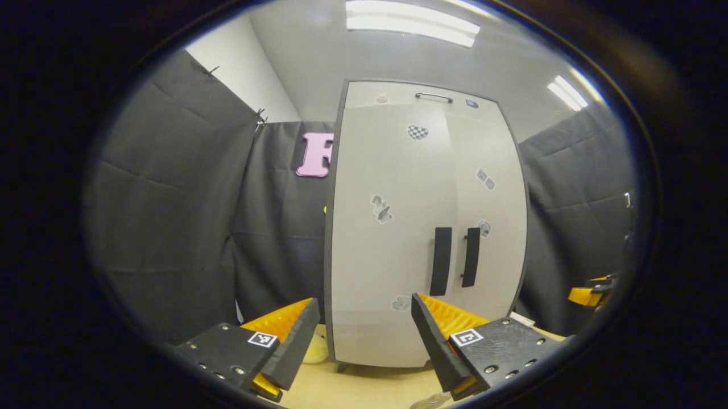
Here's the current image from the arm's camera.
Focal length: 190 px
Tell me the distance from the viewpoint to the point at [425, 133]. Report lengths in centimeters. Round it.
39 cm.
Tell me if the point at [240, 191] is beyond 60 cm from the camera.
Yes.
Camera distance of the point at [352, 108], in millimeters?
422 mm.
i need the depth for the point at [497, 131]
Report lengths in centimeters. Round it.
40 cm.
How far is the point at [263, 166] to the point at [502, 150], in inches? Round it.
45 in.
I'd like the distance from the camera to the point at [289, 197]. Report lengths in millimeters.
902 mm.
